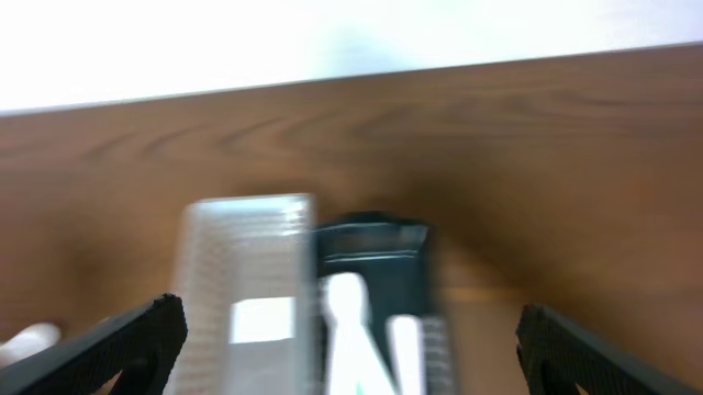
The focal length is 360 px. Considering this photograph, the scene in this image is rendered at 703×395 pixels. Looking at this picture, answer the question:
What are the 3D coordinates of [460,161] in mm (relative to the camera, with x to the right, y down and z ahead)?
(152, -46, 481)

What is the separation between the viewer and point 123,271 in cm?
45.0

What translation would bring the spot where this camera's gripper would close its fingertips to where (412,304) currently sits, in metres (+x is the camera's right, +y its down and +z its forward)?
(0.074, 0.089, 0.312)

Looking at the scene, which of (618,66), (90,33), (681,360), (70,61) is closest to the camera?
(681,360)

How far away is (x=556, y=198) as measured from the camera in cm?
44.9

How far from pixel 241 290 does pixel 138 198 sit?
0.21 m

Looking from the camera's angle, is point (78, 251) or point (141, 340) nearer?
point (141, 340)

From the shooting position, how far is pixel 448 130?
1.653 ft

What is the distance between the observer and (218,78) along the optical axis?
0.54 meters

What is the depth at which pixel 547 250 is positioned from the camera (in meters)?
0.42

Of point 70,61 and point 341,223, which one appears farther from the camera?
point 70,61

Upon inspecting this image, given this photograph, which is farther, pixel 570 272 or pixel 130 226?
pixel 130 226

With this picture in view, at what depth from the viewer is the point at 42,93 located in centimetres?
53.7

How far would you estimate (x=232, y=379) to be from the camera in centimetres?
38.8

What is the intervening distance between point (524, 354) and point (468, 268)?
346 millimetres

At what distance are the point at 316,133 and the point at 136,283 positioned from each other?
30.6 cm

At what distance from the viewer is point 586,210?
44.0 cm

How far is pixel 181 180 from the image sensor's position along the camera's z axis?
0.50 metres

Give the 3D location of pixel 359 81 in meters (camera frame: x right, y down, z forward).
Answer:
(0.018, -0.178, 0.553)

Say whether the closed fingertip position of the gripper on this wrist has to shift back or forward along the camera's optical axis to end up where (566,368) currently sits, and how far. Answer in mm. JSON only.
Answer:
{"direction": "back", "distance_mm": 19}

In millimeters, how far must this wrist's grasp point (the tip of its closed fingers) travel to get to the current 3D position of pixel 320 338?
330

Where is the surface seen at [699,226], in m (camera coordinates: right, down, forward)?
(0.418, 0.036, 0.421)

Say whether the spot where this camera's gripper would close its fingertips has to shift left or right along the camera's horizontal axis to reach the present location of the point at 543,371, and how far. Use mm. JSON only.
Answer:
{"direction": "right", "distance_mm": 46}

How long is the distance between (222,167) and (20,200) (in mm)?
296

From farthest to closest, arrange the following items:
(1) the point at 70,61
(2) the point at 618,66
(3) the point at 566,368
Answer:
(2) the point at 618,66
(1) the point at 70,61
(3) the point at 566,368

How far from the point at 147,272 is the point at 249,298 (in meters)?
0.14

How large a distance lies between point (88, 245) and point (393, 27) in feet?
1.65
